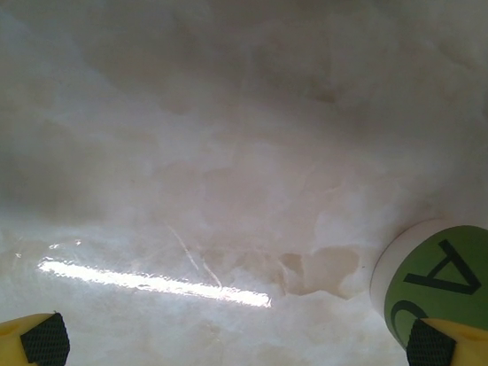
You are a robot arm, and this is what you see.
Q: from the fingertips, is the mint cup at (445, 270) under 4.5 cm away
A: No
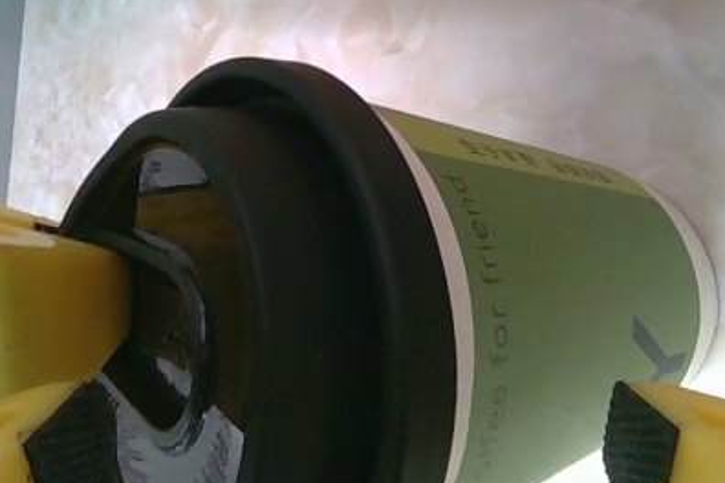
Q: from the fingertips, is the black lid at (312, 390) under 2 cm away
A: Yes
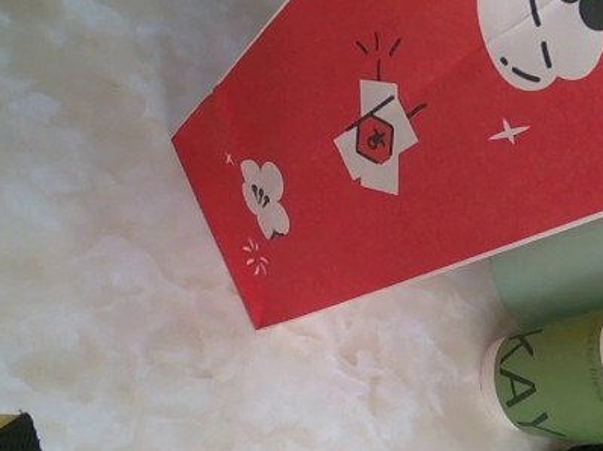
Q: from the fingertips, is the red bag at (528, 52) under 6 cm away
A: No
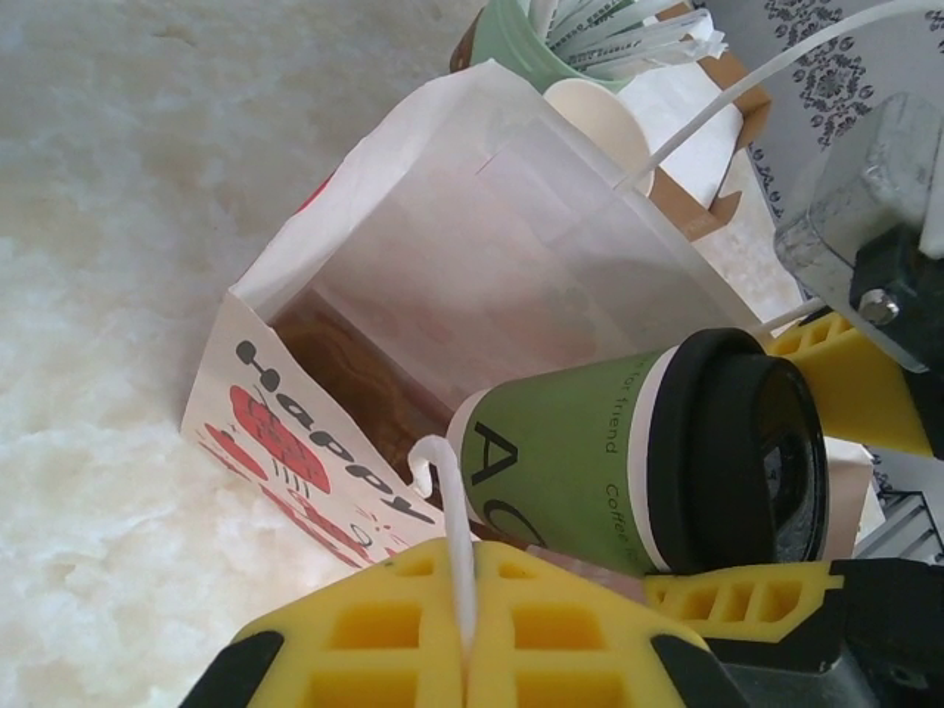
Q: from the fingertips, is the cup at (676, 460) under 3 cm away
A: No
